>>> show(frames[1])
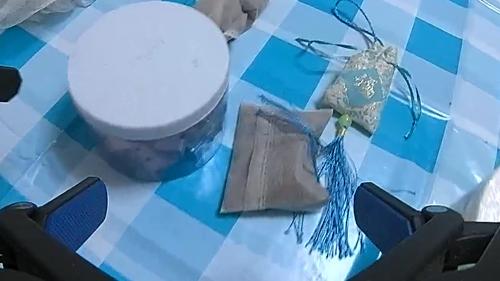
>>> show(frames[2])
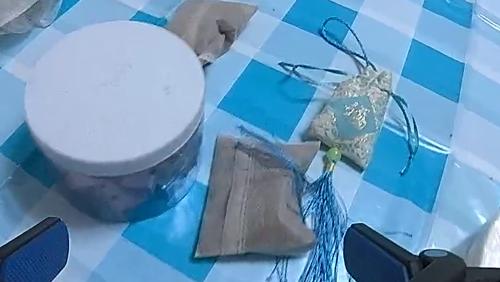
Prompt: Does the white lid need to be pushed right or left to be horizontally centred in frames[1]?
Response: right

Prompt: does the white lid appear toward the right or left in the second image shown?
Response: left

